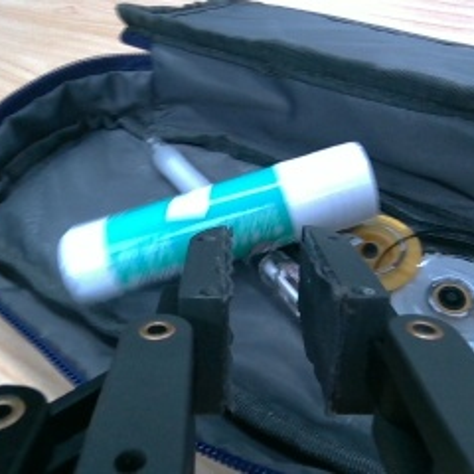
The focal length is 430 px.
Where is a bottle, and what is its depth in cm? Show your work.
Location: (121, 251)
Edge pixels: (62, 270), (374, 176)
Span in pixels = √((374 − 62)² + (270 − 176)²) = 326 px
Actual span ≈ 10.1 cm
Depth = focal length × actual span ÷ span in pixels = 430 × 10.1 ÷ 326 = 13.3 cm
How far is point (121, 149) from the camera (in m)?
0.198
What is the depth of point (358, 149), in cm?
13.6
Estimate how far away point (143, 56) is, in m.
0.193
